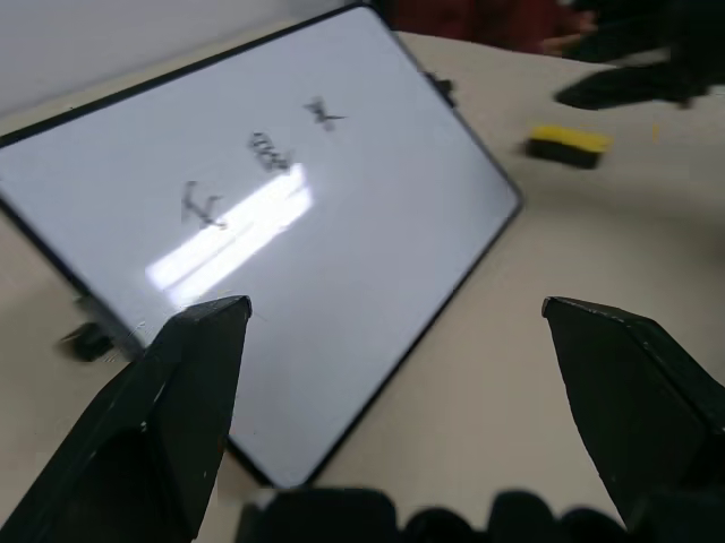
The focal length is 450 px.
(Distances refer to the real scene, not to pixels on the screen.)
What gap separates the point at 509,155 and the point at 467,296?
19.4cm

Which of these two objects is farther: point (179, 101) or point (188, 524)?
point (179, 101)

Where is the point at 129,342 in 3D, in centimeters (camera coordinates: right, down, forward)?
(-9.5, 2.7, 18.1)

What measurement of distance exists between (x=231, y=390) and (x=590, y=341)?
0.236 ft

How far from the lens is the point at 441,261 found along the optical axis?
0.923 ft

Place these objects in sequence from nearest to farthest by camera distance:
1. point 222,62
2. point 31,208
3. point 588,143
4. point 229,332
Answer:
point 229,332 < point 31,208 < point 222,62 < point 588,143

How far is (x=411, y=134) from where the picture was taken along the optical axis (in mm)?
307

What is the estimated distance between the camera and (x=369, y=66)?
0.308 m

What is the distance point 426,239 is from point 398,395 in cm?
9.8

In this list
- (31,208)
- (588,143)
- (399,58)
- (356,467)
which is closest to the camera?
(31,208)

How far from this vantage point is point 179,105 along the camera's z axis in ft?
0.749

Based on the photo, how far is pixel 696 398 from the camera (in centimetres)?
6.1

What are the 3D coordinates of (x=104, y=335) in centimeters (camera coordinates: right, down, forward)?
(-10.2, 2.4, 17.7)

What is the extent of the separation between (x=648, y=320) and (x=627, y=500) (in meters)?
0.030

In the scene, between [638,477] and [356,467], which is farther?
[356,467]

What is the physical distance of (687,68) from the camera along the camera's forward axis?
283mm

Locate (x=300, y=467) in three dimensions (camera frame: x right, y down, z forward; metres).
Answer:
(-0.027, 0.086, 0.200)

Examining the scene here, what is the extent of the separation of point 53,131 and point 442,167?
225mm

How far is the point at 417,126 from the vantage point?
1.029 feet

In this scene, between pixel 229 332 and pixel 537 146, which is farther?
pixel 537 146

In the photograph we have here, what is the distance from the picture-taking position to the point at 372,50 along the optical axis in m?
0.315

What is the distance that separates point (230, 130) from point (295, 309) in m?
0.103

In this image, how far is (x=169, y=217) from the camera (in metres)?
0.208
